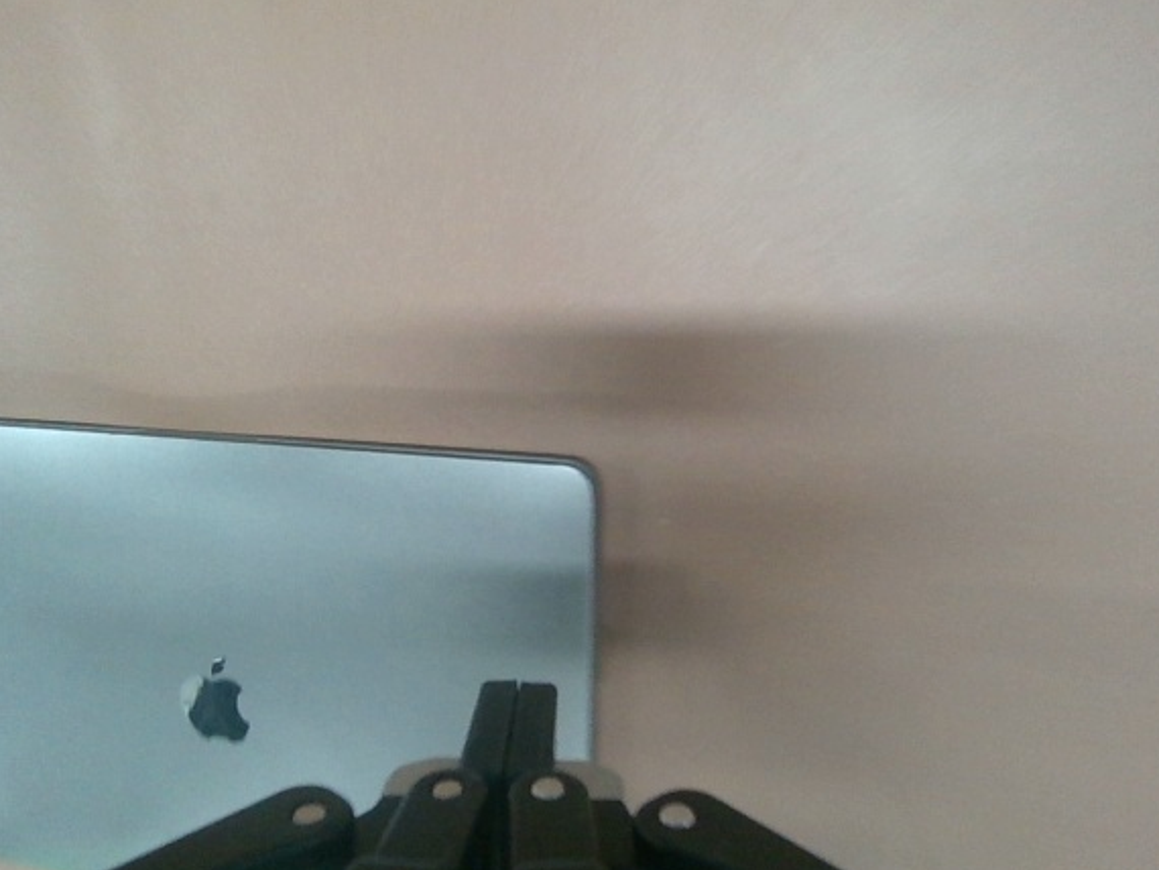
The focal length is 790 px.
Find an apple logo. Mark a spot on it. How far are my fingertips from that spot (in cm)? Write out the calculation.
Where the fingertips would meet: at (522, 732), depth ≈ 16.4 cm
Apple logo: at (210, 698), depth ≈ 31.3 cm
Forward = object depth − fingertip depth = 31.3 − 16.4 = 14.9 cm
Right of the fingertips ≈ -13.5 cm
Down from the fingertips ≈ 4.1 cm
Distance = √(forward² + right² + down²) = √(14.9² + (-13.5)² + 4.1²) = 20.5 cm
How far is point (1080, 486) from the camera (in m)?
0.235
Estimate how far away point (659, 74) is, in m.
0.233
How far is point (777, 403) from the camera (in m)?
0.248
